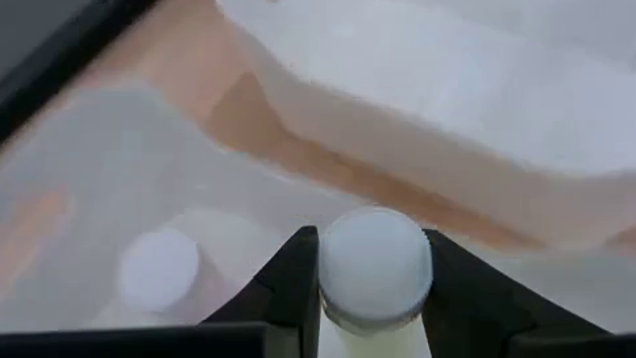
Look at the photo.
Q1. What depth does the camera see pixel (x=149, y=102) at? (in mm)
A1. 153 mm.

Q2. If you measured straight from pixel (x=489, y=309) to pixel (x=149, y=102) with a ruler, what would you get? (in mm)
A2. 131 mm.

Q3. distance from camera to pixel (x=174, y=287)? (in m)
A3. 0.127 m.

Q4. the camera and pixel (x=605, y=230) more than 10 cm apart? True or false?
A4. True.

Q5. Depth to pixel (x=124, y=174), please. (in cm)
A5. 16.5 cm.

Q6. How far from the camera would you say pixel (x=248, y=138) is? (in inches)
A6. 9.1 in.

